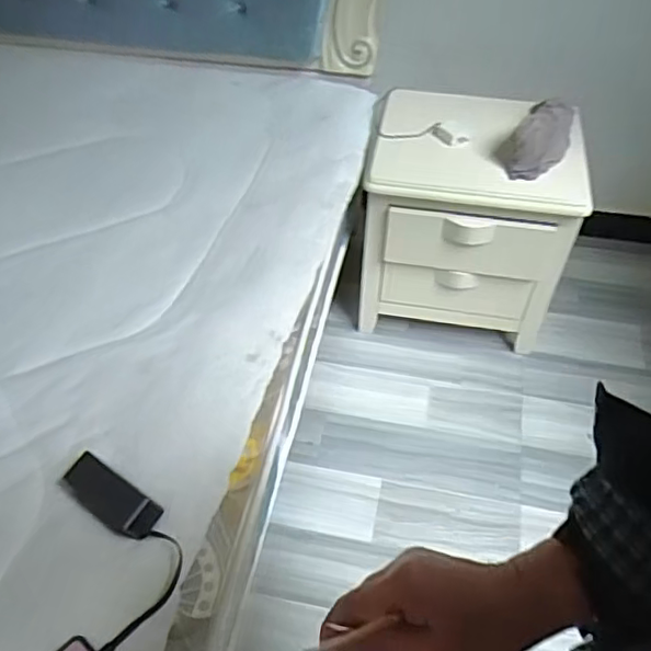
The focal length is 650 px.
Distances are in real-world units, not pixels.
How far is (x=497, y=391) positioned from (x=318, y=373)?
17.24 inches

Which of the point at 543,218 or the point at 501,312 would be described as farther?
the point at 501,312

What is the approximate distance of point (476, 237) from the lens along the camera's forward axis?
140.3 centimetres

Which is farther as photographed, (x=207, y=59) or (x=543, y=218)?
(x=207, y=59)

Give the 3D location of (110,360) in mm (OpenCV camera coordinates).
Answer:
(-335, 54, 1010)

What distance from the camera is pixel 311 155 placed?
1.358 m

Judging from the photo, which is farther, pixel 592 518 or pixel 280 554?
pixel 280 554

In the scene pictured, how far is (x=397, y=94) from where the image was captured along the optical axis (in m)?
1.545

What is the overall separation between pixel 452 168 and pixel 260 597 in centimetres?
93.7

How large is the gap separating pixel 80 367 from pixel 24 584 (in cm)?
33.4

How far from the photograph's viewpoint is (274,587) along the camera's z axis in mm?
1251

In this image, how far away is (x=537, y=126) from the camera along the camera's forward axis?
54.17 inches

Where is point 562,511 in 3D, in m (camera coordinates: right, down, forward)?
(0.498, 0.391, 1.373)

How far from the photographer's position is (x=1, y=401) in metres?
0.965

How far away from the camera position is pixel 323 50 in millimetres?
1533

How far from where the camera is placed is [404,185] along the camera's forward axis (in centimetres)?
135.8

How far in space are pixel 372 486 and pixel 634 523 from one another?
3.556 feet

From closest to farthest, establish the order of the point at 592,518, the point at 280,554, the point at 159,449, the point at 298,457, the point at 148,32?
the point at 592,518
the point at 159,449
the point at 280,554
the point at 298,457
the point at 148,32

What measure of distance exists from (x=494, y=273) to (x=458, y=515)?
0.541m

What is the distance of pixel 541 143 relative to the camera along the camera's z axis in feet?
4.497

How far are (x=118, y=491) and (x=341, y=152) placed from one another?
908mm

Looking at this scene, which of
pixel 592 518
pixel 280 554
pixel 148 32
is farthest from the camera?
pixel 148 32

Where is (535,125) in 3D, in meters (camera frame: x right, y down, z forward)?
(0.437, -0.416, 1.380)
